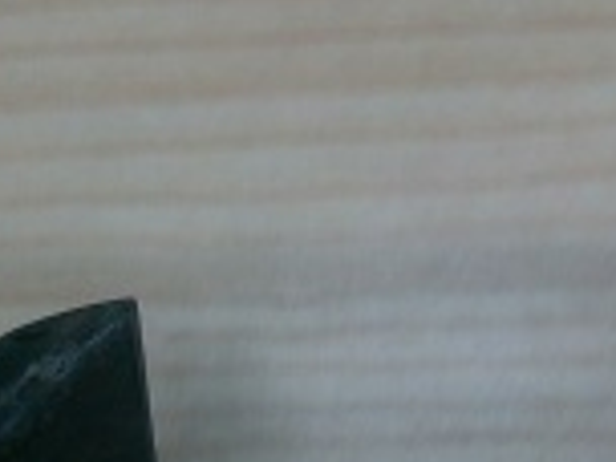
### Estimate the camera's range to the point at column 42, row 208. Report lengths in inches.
5.6

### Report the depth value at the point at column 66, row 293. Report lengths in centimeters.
13.4

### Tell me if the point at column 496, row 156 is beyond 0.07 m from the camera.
yes

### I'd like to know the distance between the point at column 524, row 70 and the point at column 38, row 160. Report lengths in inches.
3.0

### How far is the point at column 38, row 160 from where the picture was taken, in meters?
0.148

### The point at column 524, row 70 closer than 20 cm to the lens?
yes

